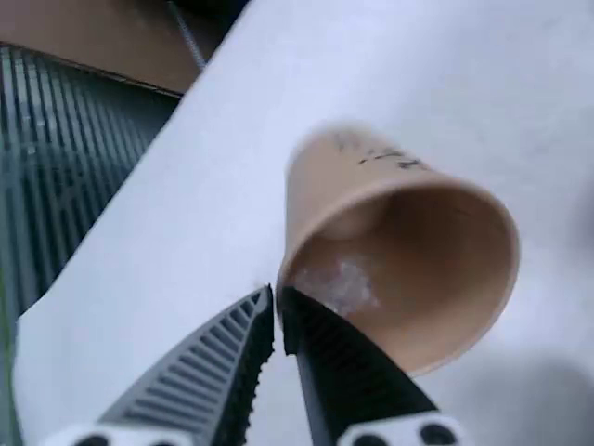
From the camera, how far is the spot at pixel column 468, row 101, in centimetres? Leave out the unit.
19.1
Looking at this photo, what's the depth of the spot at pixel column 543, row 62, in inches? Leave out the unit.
6.8
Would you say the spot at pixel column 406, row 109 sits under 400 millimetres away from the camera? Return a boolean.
True
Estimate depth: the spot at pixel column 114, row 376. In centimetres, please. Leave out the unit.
36.1
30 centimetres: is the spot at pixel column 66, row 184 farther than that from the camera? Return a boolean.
True
